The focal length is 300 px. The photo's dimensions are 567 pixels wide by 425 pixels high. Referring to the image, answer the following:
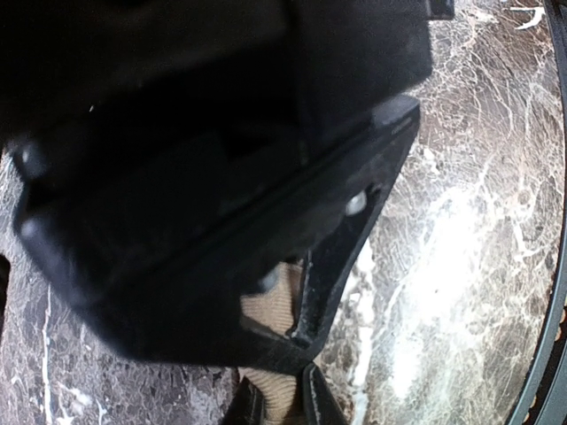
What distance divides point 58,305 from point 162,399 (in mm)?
79

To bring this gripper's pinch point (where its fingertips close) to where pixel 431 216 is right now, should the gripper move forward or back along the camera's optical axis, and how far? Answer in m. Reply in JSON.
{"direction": "forward", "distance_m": 0.021}

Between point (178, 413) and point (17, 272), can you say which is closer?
point (178, 413)

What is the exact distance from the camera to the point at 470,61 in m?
0.126

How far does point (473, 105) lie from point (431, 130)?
0.031 m

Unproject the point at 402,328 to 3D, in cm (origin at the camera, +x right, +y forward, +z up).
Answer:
(4.9, 10.6, -4.5)

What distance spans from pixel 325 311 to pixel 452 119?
106 millimetres

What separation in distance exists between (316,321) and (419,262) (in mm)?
54

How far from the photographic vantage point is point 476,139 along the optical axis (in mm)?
117

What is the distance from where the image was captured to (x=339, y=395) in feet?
0.343

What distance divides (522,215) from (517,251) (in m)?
0.017

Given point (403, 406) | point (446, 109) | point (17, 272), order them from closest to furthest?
point (403, 406)
point (446, 109)
point (17, 272)

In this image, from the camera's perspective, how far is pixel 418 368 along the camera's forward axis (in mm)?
101

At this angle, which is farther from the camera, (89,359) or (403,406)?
(89,359)

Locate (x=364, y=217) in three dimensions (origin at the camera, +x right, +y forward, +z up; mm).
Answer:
(20, 68, -1)

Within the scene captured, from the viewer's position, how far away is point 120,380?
119mm

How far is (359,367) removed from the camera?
4.17 inches

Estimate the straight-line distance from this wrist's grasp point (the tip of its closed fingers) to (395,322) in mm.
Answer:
48

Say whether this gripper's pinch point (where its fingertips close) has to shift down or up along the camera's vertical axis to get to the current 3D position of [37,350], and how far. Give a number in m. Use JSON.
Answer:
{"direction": "down", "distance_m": 0.028}

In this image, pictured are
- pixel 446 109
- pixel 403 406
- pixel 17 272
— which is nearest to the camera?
pixel 403 406

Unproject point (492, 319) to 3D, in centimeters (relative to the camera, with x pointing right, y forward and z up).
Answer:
(9.0, 10.0, -4.4)

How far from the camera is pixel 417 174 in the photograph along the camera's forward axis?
0.118 m

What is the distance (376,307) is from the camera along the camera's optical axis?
0.110 metres

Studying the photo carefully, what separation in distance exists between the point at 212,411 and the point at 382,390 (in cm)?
7.2

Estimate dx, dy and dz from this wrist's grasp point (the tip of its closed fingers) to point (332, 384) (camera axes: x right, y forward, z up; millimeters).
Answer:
(20, 14, -14)

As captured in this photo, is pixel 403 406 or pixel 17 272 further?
pixel 17 272

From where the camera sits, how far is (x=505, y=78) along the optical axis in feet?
0.395
